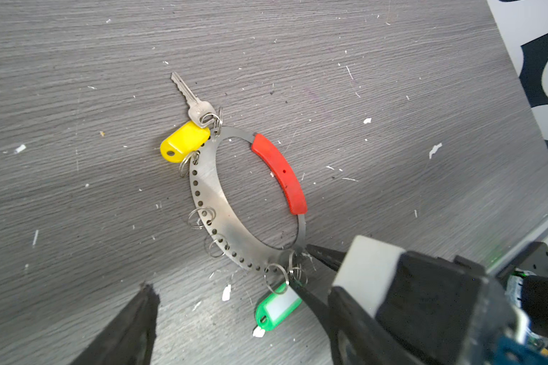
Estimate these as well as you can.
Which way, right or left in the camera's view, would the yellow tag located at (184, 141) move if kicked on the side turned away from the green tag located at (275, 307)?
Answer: right
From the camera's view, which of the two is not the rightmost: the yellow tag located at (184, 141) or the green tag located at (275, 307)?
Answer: the yellow tag
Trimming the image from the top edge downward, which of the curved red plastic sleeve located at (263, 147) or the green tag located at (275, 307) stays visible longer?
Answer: the green tag
